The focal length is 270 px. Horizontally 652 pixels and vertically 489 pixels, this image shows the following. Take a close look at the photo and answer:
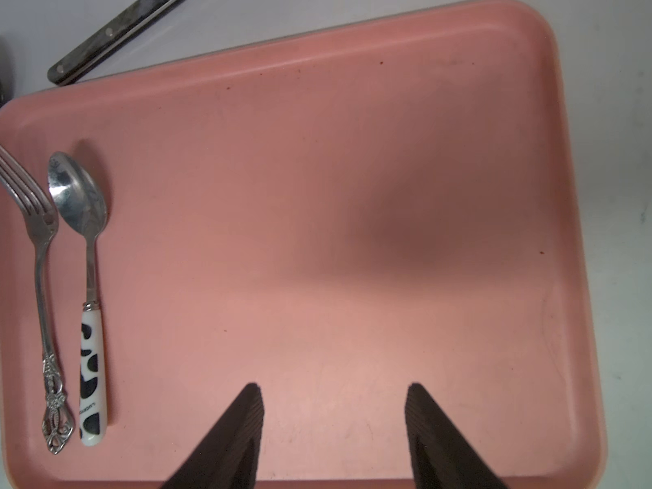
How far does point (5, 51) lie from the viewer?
22.0 centimetres

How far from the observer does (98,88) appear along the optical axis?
7.74 inches

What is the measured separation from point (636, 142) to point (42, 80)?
0.408 m

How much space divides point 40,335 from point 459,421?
0.297 m

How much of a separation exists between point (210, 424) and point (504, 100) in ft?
0.888

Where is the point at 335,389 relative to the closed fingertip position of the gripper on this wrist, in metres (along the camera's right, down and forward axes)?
(0.004, 0.036, 0.080)

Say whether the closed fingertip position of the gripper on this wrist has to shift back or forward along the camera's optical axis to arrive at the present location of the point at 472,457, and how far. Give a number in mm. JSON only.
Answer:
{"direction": "back", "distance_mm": 32}

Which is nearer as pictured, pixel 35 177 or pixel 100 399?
pixel 100 399

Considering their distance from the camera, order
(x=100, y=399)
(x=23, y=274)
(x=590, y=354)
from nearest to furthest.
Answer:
(x=590, y=354) → (x=100, y=399) → (x=23, y=274)

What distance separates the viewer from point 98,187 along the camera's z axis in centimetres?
19.1

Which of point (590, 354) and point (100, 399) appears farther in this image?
point (100, 399)

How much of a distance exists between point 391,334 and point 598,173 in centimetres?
15.1

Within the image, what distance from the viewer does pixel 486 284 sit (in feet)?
0.537

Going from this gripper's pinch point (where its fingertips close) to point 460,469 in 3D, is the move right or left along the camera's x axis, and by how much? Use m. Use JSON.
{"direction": "right", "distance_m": 0.027}

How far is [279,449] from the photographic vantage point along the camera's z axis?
181 millimetres

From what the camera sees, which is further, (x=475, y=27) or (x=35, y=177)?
(x=35, y=177)

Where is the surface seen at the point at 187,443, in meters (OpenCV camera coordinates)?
(-0.094, 0.127, 0.190)

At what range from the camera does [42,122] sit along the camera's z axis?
210 mm

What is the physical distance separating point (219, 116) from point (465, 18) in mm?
167

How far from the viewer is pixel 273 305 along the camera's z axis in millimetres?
182

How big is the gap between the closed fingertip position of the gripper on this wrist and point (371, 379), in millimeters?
87

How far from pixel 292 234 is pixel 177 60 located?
144 mm

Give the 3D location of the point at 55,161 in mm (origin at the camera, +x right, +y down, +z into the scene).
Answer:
(-179, -51, 185)

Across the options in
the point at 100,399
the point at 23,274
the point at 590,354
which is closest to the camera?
the point at 590,354

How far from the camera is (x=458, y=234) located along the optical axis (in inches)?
6.54

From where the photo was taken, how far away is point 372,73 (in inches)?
6.88

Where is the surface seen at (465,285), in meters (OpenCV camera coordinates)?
(0.085, 0.023, 0.165)
